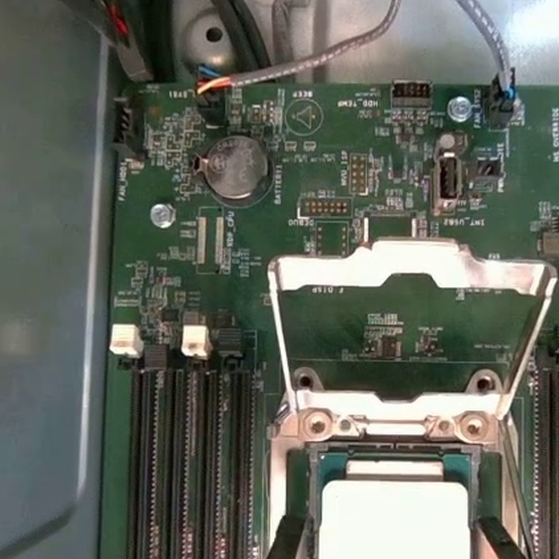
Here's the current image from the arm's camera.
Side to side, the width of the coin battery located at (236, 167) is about 0.021 m.
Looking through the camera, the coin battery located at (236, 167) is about 0.162 m away.
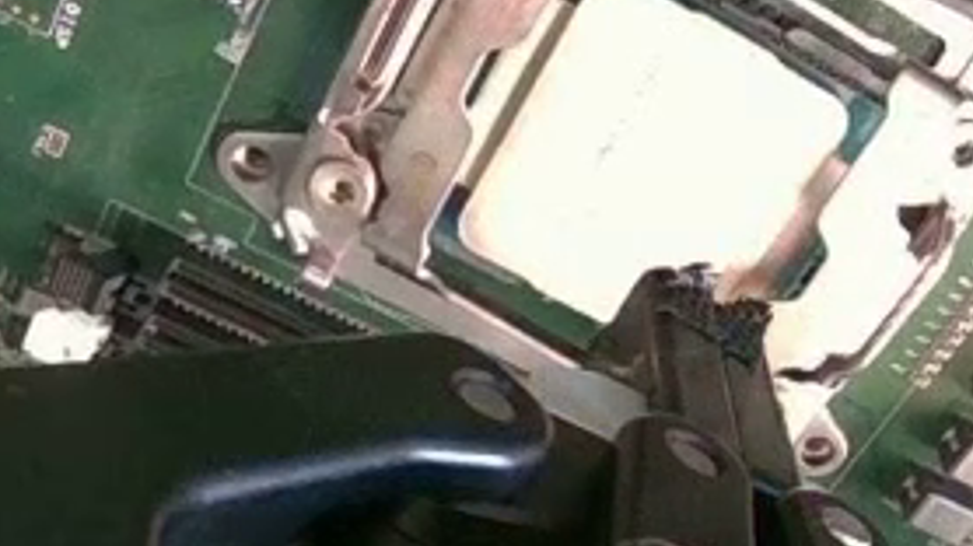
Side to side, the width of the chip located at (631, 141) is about 0.038 m.
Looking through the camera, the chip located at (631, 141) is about 0.180 m away.
